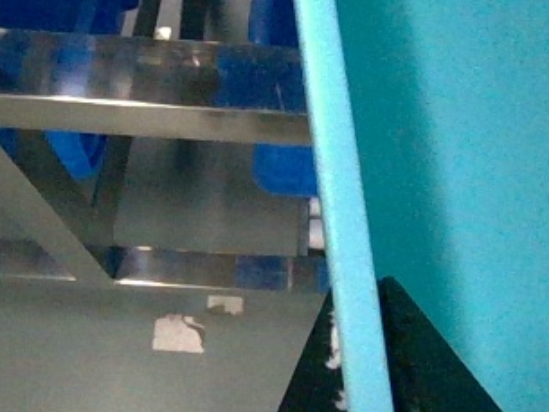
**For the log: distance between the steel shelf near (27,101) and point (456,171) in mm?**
226 mm

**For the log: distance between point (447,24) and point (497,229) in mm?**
52 mm

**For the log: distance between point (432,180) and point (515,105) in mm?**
28 mm

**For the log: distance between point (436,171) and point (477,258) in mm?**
22 mm

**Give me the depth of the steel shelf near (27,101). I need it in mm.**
329 mm

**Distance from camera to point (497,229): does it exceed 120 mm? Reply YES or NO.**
YES

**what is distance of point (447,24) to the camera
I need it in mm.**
175 mm

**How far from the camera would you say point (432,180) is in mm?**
168 mm

